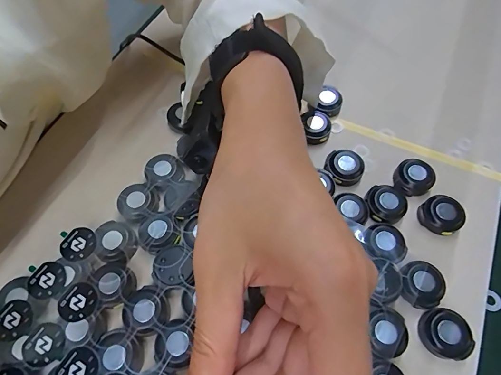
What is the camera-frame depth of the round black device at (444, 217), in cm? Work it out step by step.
Opposite edges: (417, 214), (465, 214)
Actual span parallel to the image plane ≈ 3.7 cm
Apparent span = 465 - 417 = 48 px
Focal length ≈ 340 px
Distance = focal length * actual span / apparent span = 340 * 3.7 / 48 = 26.2 cm
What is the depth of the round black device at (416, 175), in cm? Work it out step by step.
Opposite edges: (392, 177), (435, 177)
Actual span parallel to the image plane ≈ 3.4 cm
Apparent span = 435 - 392 = 43 px
Distance = focal length * actual span / apparent span = 340 * 3.4 / 43 = 26.9 cm
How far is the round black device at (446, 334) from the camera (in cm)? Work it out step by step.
Opposite edges: (418, 334), (472, 334)
Actual span parallel to the image plane ≈ 3.5 cm
Apparent span = 472 - 418 = 54 px
Distance = focal length * actual span / apparent span = 340 * 3.5 / 54 = 22.0 cm
